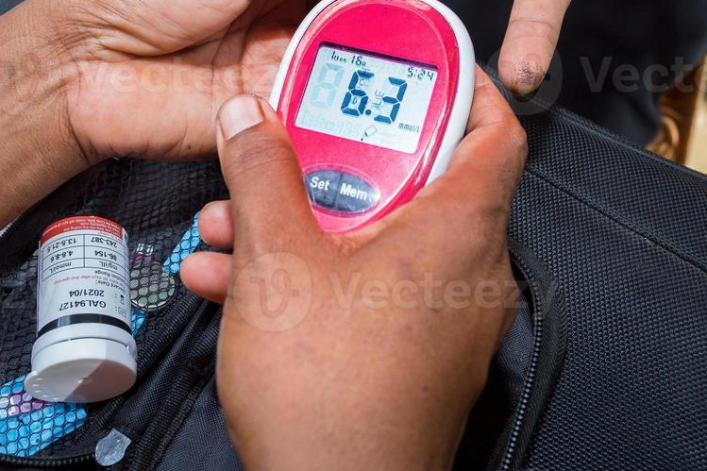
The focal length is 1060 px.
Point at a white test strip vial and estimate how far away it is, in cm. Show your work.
Position in the image: (83, 313)
Opposite edges: (78, 400), (87, 215)
Span in the image = sqrt((87 - 78)**2 + (400 - 215)**2) = 185 px
Physical span ~ 6.4 cm
Depth = focal length * physical span / span in the image = 1060 * 6.4 / 185 = 36.7 cm
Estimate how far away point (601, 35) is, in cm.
52.9
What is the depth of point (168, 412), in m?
0.36
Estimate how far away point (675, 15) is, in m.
0.53
